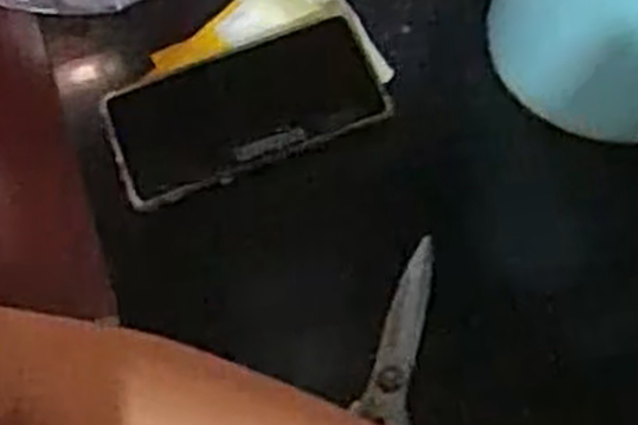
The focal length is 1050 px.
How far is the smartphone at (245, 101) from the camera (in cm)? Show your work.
Edges: (113, 158), (371, 64)
Actual size across the line of sight ≈ 16.3 cm
Size in the image = √((371 - 113)² + (158 - 64)²) = 275 px
Depth = focal length × actual size / size in the image = 1050 × 16.3 / 275 = 62.2 cm
